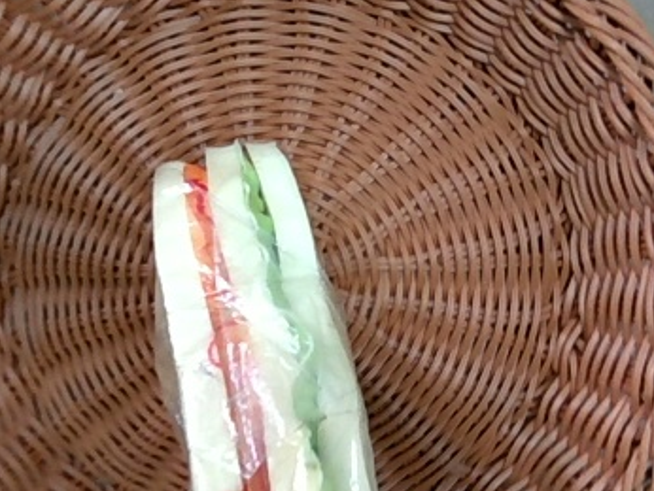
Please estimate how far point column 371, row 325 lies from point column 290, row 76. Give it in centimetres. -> About 9.8cm apart.
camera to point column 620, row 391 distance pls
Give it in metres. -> That's 0.251m.
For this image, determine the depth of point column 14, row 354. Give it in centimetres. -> Roughly 29.0cm.
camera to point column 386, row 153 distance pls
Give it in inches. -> 10.8in from the camera.
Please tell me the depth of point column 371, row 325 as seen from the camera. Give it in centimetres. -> Roughly 27.8cm.
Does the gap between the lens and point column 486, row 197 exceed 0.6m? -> No
